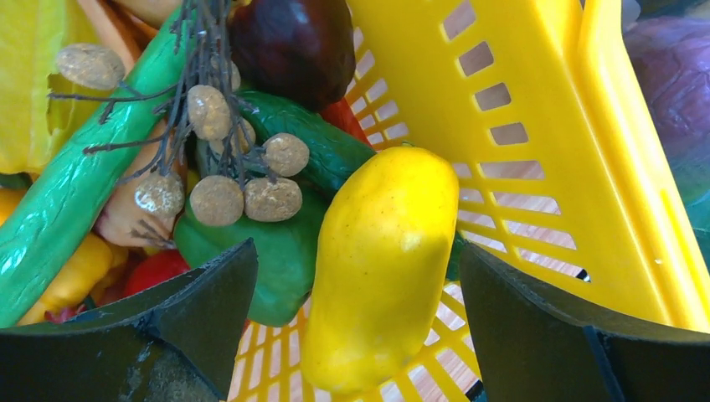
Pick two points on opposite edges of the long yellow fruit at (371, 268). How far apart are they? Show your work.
Actual size ≈ 5.7 cm
Opposite edges: (316, 257), (443, 284)
Apparent size = √((443 - 316)² + (284 - 257)²) = 130 px
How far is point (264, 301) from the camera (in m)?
0.19
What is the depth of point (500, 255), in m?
0.19
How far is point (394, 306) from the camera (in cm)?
15.0
